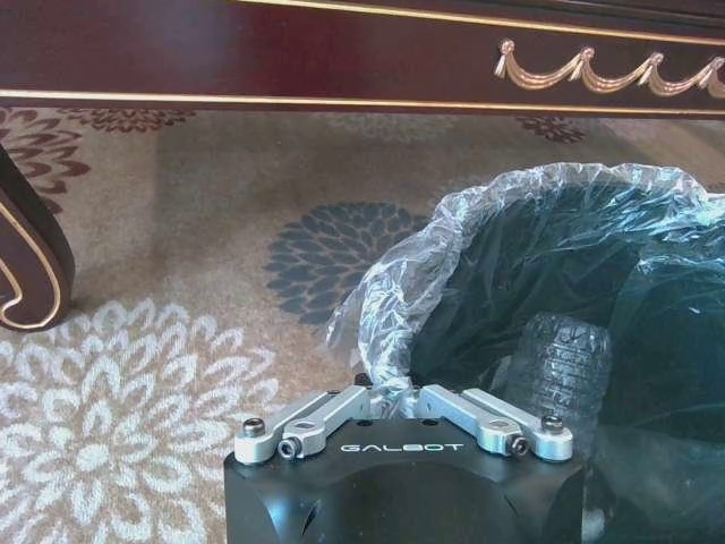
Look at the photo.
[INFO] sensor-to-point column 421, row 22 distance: 17.4 inches.
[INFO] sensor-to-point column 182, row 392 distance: 21.8 inches.
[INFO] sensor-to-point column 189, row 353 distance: 23.3 inches.
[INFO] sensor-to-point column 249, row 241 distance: 30.1 inches.
